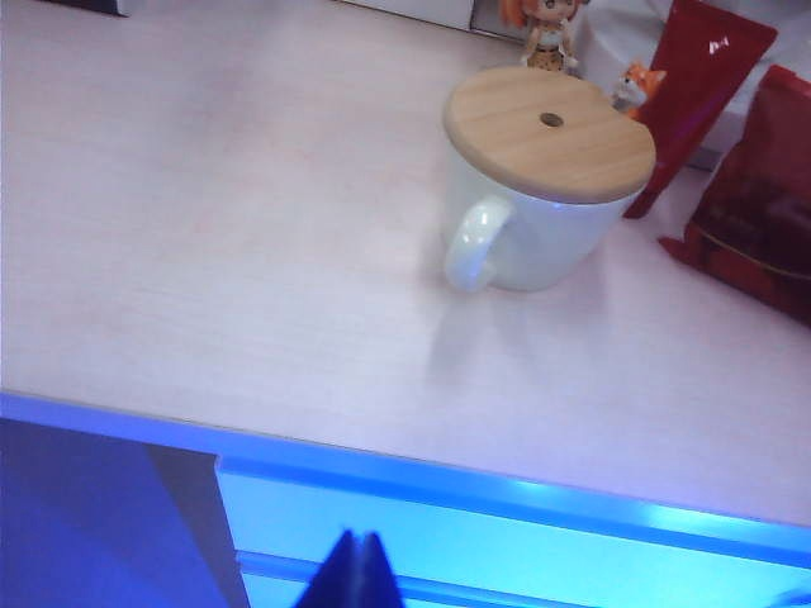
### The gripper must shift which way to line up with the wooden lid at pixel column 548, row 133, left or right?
Right

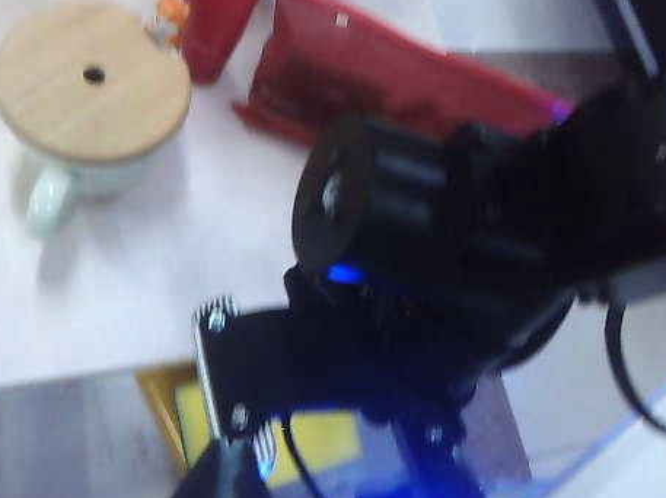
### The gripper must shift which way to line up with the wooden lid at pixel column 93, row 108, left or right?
Left

